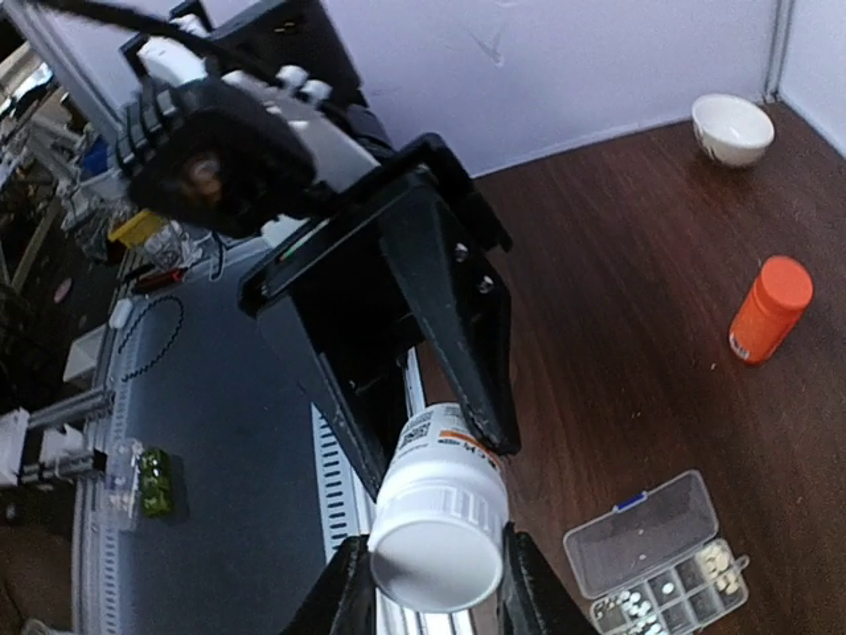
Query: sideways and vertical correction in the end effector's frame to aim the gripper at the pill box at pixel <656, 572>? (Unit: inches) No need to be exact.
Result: The gripper should go 7 inches to the right and 9 inches down.
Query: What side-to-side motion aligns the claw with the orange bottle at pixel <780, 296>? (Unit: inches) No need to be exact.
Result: Looks like 11 inches to the right.
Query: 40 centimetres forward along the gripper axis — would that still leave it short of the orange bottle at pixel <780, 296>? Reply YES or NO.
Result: NO
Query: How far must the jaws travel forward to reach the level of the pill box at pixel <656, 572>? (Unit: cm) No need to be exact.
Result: Estimated 13 centimetres.
